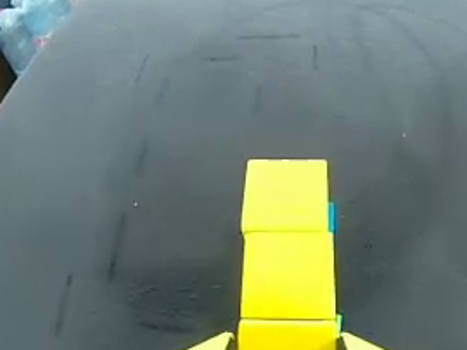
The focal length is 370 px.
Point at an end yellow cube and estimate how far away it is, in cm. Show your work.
Position in the image: (286, 191)
Edge pixels: (244, 196), (327, 196)
Apparent span = 327 - 244 = 83 px
Physical span ≈ 3.0 cm
Distance from the camera = focal length · physical span / apparent span = 370 · 3.0 / 83 = 13.4 cm
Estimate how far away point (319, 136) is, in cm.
26.2
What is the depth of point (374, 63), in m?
0.304
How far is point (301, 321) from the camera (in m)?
0.105
